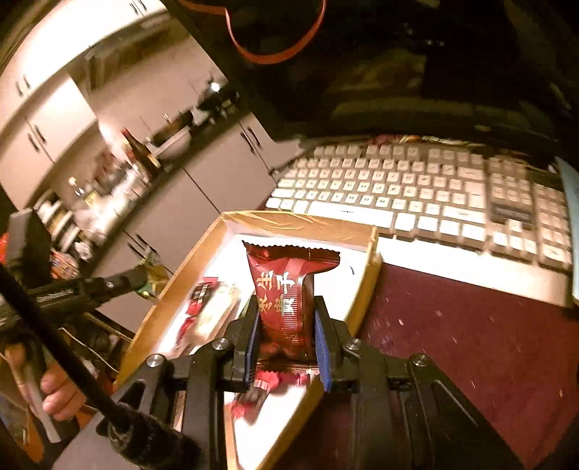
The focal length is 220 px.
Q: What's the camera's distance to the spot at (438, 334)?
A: The spot at (438, 334) sits about 13.6 cm away.
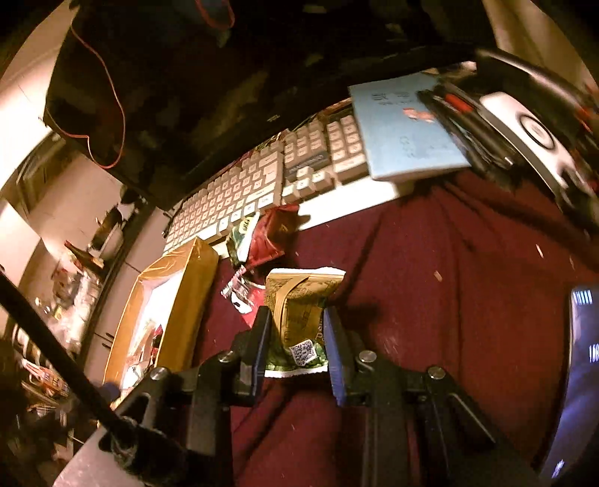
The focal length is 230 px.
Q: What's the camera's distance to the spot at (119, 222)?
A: The spot at (119, 222) sits about 100.4 cm away.
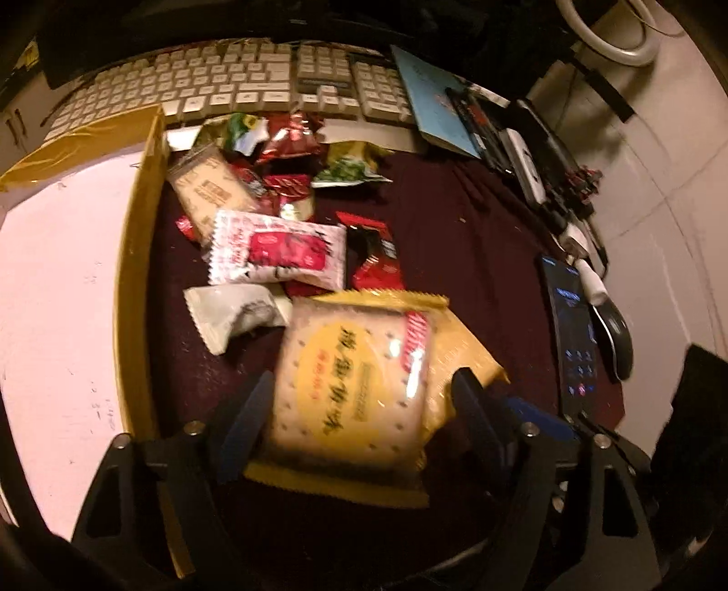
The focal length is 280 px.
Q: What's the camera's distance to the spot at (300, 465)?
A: The spot at (300, 465) sits about 10.0 cm away.
